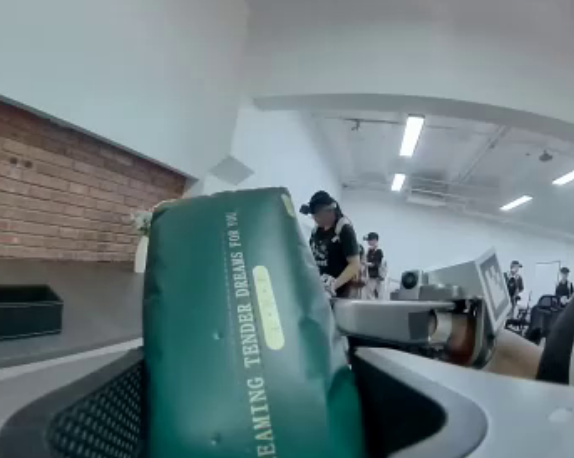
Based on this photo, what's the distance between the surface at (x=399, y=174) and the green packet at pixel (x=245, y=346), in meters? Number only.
5.27
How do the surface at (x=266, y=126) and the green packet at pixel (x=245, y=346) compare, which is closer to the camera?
green packet at pixel (x=245, y=346)
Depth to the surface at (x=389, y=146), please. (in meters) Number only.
4.17
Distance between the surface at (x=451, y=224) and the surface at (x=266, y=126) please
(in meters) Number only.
5.17
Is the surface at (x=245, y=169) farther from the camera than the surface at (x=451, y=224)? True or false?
false
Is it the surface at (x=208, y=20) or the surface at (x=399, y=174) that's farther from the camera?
surface at (x=399, y=174)
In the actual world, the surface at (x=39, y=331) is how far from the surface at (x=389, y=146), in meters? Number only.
4.74
